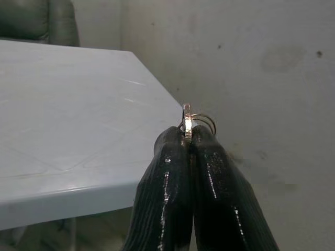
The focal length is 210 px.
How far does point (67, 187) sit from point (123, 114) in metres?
0.185

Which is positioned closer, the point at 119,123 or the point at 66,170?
the point at 66,170

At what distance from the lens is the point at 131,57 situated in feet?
2.729

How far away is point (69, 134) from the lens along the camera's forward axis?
31.3 centimetres

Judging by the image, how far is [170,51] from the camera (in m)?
0.842

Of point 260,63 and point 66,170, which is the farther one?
point 260,63

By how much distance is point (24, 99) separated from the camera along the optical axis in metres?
0.397

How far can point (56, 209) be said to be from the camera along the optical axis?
0.213 meters

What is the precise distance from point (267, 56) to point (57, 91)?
43.0 cm

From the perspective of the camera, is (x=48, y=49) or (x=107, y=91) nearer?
(x=107, y=91)

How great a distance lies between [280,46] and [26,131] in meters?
0.443

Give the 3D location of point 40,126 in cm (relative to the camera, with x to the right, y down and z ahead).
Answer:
(-18.9, 0.7, 32.4)

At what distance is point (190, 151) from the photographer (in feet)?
0.264

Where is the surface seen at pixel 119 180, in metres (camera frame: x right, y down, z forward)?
(-0.052, 0.068, 0.242)

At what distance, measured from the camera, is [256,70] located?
0.444 meters

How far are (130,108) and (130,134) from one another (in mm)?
98

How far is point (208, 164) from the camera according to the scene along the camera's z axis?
0.217 feet
